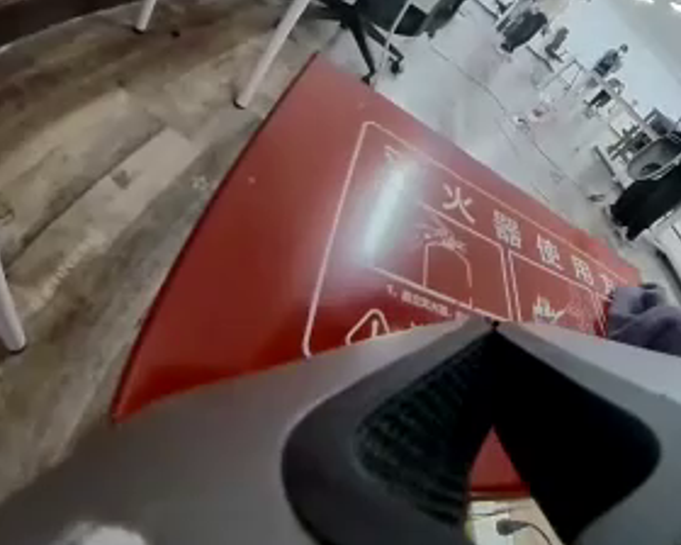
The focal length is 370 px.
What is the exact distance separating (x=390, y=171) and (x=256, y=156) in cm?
6.5

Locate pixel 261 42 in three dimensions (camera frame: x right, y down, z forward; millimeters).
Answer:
(-318, -738, 1137)

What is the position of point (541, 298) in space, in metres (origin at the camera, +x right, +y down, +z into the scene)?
(0.106, 0.020, 0.186)

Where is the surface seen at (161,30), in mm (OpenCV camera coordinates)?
(-549, -606, 909)

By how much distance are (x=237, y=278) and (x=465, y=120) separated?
1.994m

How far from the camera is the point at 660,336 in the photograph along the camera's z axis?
6.67 inches

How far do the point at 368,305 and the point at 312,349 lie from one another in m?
0.027

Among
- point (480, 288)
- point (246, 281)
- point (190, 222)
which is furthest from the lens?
point (190, 222)

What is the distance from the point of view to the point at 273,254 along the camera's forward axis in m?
0.127

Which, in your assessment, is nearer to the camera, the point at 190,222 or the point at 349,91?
the point at 349,91

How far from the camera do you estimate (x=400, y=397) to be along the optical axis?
8.6 centimetres

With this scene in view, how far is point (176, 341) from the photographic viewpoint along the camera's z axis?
102mm

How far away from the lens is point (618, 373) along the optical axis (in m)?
0.072

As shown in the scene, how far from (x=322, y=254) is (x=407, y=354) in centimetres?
5.0

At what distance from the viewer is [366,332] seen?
0.428ft

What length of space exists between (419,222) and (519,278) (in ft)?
0.220

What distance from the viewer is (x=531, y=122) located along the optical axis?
97.33 inches

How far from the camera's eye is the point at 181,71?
0.887 meters

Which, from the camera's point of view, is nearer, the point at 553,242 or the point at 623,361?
the point at 623,361

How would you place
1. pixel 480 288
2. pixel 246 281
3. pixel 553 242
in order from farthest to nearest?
1. pixel 553 242
2. pixel 480 288
3. pixel 246 281

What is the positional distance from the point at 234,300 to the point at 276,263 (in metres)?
0.018

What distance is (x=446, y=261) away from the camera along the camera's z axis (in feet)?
0.539

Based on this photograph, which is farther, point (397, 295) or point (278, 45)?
point (278, 45)
